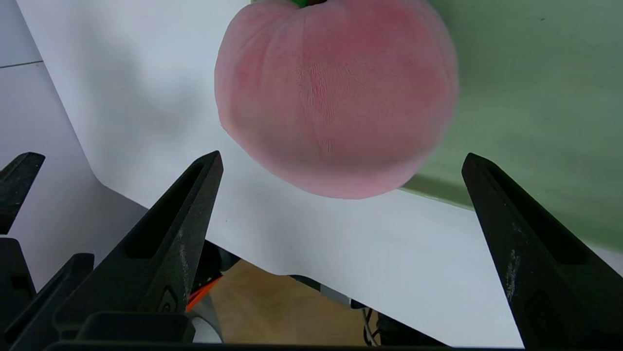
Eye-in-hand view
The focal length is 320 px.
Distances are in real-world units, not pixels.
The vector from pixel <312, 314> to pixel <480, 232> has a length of 1.462 m.
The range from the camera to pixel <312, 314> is 1.519 m.
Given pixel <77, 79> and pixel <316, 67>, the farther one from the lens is pixel <77, 79>.
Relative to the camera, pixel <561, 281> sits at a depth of 0.072 m.
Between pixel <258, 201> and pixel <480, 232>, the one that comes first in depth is pixel <480, 232>.
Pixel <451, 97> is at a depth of 0.131 m.
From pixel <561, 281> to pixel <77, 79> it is 0.536 m.
